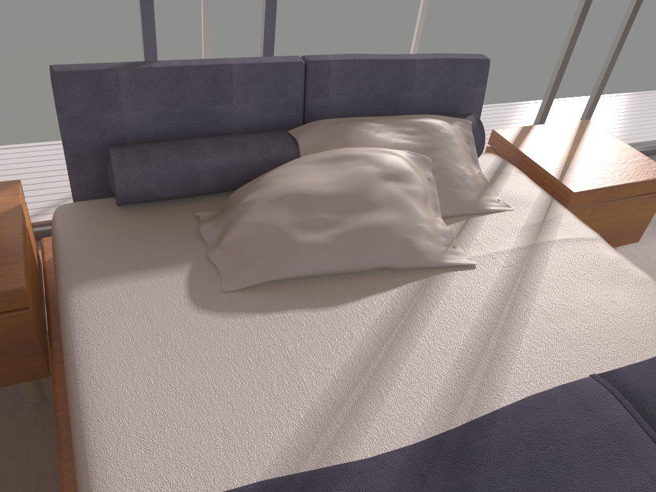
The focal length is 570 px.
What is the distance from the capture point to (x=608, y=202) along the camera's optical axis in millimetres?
2474

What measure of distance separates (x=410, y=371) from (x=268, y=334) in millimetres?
387

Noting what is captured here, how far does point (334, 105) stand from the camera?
216cm

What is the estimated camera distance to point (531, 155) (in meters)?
2.54

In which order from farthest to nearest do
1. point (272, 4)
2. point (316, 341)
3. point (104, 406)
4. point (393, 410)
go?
1. point (272, 4)
2. point (316, 341)
3. point (393, 410)
4. point (104, 406)

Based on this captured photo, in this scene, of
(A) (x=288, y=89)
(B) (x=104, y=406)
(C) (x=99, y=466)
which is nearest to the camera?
(C) (x=99, y=466)

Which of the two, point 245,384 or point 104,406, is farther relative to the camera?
point 245,384

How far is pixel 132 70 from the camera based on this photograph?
181cm

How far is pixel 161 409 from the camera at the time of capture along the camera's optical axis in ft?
4.26

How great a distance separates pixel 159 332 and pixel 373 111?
1.24m

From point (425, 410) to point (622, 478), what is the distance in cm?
45

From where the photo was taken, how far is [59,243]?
172 centimetres

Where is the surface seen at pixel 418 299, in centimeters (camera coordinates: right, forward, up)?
(27, 170, -16)

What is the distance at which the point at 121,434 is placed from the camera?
1240 millimetres

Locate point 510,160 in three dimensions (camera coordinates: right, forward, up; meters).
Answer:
(0.84, 2.63, 0.40)

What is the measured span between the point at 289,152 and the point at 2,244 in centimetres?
94

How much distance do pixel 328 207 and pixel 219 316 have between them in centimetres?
47

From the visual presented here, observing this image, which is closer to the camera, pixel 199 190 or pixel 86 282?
pixel 86 282

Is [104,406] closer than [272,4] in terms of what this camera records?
Yes

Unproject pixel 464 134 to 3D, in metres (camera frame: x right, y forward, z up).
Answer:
(0.54, 2.25, 0.44)

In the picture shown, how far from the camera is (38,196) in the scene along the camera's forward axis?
105 inches

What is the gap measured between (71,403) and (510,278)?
4.31ft

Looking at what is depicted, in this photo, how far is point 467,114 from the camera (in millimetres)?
2374
